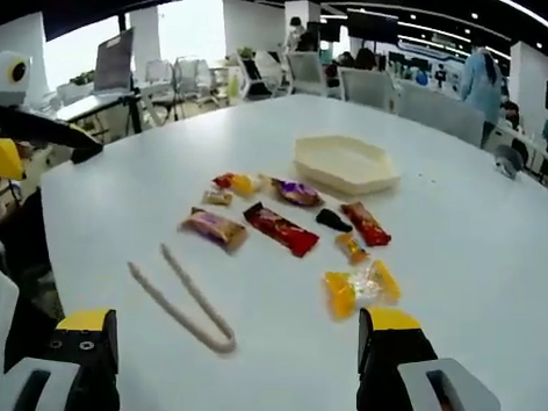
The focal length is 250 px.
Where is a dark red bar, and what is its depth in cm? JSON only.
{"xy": [281, 229], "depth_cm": 28.2}
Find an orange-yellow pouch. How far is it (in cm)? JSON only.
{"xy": [358, 287], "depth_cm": 20.0}
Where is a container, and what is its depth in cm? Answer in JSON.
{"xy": [345, 163], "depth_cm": 44.4}
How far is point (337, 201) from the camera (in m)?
0.346
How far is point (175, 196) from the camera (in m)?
0.372
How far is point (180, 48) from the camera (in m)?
4.263
